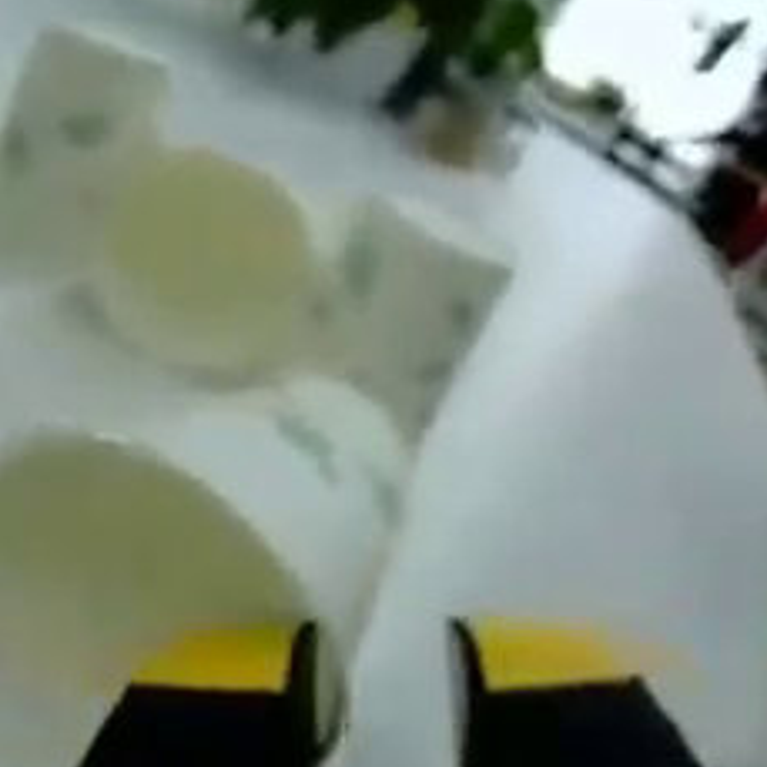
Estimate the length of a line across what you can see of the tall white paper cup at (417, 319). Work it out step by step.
True span ≈ 4.7 cm
Endpoints: (332, 272), (466, 347)
Apparent span = √((466 − 332)² + (347 − 272)²) = 154 px
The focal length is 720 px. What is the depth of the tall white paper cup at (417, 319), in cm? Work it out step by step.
Distance from the camera = focal length × true span ÷ apparent span = 720 × 4.7 ÷ 154 = 22.0 cm
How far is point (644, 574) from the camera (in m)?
0.267
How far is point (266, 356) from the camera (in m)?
0.224
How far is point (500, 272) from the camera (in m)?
0.214
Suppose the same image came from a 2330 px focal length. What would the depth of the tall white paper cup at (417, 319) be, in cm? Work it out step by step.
Distance from the camera = focal length × true span ÷ apparent span = 2330 × 4.7 ÷ 154 = 71.1 cm
